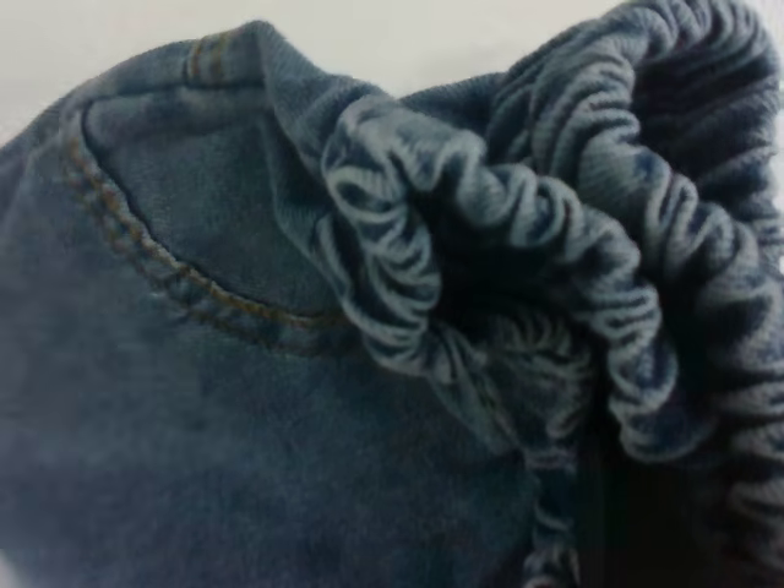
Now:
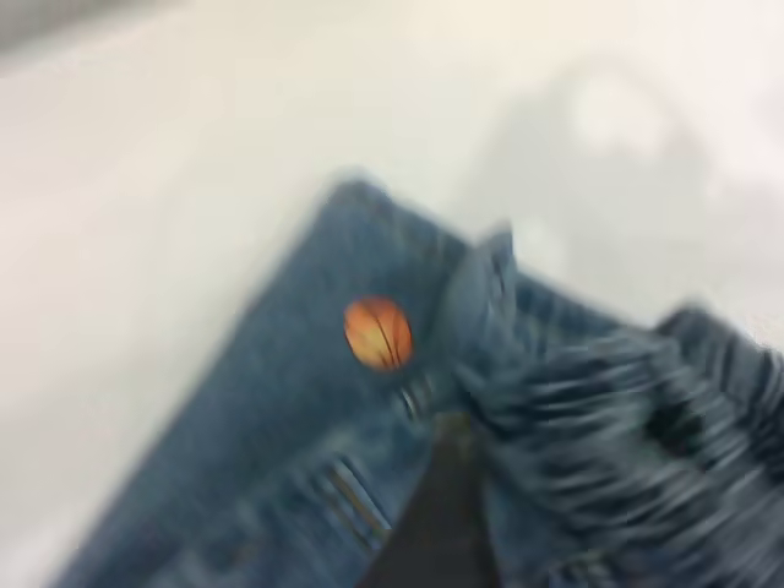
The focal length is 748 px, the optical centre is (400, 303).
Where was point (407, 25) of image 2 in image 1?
out of view
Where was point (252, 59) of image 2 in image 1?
out of view
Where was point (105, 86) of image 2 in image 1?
out of view
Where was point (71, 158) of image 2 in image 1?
out of view
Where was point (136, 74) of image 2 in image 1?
out of view
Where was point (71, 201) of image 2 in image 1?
out of view
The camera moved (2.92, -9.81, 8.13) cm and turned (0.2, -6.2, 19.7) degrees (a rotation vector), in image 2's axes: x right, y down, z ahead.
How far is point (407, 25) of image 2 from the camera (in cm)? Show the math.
In image 1: out of view, so can't triangulate
Estimated depth ≈ 40.0 cm
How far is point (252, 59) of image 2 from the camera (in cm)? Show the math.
In image 1: out of view, so can't triangulate
Estimated depth ≈ 36.7 cm
